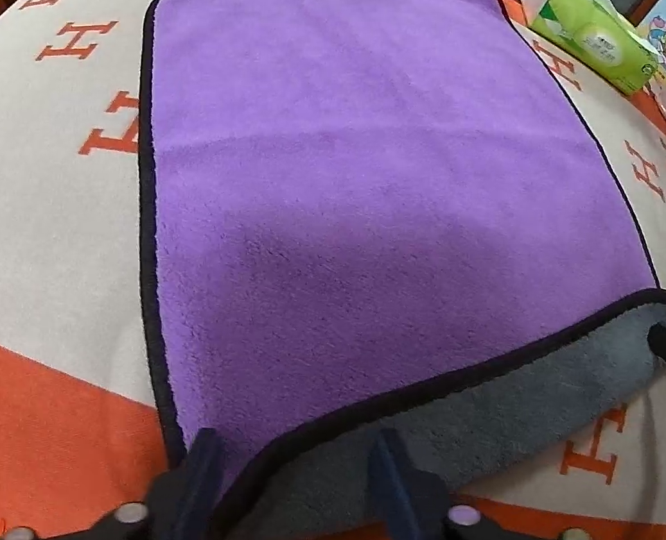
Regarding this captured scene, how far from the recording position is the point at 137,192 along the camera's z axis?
15.4 cm

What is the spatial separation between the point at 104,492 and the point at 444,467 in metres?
0.124

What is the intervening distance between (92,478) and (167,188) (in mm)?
118

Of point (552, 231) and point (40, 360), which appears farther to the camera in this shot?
point (552, 231)

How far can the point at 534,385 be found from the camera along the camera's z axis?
0.474ft

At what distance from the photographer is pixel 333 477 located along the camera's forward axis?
4.21 inches

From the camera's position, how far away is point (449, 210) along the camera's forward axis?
0.569 feet

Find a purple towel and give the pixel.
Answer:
(358, 175)

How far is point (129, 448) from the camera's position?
11.6 centimetres

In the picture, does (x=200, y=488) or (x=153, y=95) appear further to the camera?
(x=153, y=95)

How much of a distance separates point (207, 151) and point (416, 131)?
0.101 metres

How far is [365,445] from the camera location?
0.115m

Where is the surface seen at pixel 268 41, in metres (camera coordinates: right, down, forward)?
(-0.032, -0.134, 0.198)

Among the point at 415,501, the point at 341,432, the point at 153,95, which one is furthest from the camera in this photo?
the point at 153,95

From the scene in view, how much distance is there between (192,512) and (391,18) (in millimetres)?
289

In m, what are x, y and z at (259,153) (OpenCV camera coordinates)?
(-0.031, -0.051, 0.165)

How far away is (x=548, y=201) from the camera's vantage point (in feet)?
0.634

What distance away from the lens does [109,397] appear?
0.398ft
